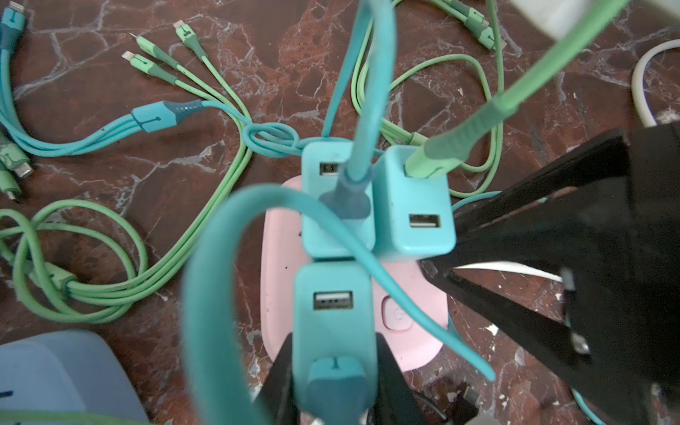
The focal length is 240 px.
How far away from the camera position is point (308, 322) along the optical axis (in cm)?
7.1

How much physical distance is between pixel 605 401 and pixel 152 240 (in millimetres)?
217

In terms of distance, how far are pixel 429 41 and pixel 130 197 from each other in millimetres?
253

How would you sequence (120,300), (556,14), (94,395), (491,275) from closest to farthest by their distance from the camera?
(556,14) < (94,395) < (120,300) < (491,275)

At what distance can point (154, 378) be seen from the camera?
136mm

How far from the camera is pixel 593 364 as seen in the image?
0.07 m

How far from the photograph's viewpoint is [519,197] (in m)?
0.12

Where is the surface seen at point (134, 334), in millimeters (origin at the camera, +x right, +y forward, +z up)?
(-120, 140, -68)

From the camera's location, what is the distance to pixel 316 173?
81mm

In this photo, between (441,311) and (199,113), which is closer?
(441,311)

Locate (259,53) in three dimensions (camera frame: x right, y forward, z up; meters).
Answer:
(-0.062, 0.187, 0.116)

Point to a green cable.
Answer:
[459,132]

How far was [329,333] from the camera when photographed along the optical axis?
70 millimetres

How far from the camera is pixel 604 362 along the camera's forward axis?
0.07 meters

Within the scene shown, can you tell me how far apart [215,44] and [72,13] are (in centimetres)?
10.9

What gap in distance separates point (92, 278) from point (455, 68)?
0.29 m

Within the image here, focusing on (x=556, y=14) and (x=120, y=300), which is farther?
(x=120, y=300)

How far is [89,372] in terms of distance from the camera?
0.11 m

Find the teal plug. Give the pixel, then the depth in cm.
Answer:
[331, 316], 7.1 cm
